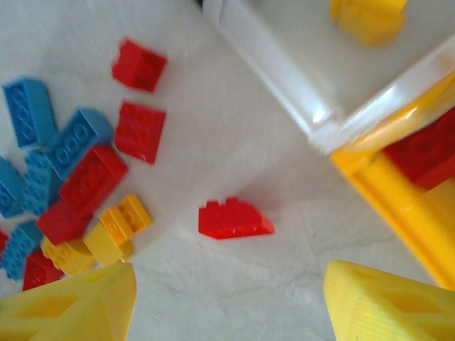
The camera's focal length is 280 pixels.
Question: right or left: where does the white bin @ (270, 67) have to go to get to the yellow brick @ (366, 17)? Format: JSON
Answer: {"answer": "right"}

Question: In terms of the image's left and right, which way does the yellow-orange bin @ (398, 206) go to reach the white bin @ (270, 67)? Format: JSON
Answer: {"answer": "left"}

Question: Image-space vertical direction of the yellow-orange bin @ (398, 206) relative to the white bin @ (270, 67): up or down? Format: JSON
Answer: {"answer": "down"}

Question: The yellow-orange bin @ (398, 206) remains still. In the picture, must the yellow brick @ (366, 17) travel down or up to get to it? Format: JSON
Answer: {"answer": "down"}

